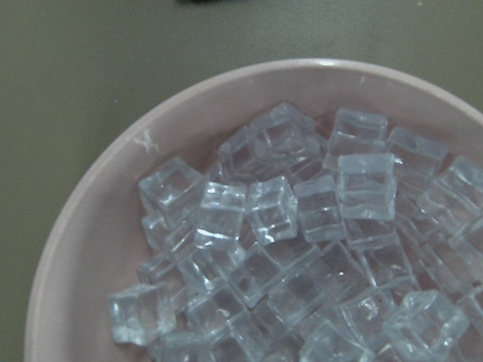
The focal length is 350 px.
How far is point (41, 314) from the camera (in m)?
0.119
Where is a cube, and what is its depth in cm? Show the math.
Location: (366, 181)
Endpoints: (366, 154), (366, 218)
Span in the image = 218 - 154 = 64 px
Actual span ≈ 2.8 cm
Depth = focal length * actual span / span in the image = 350 * 2.8 / 64 = 15.3 cm
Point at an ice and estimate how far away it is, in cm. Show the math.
Location: (139, 309)
Endpoints: (111, 319), (172, 310)
Span in the image = sqrt((172 - 111)^2 + (319 - 310)^2) = 62 px
Actual span ≈ 2.7 cm
Depth = focal length * actual span / span in the image = 350 * 2.7 / 62 = 15.2 cm
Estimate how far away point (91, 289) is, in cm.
14.4
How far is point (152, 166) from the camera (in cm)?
14.6
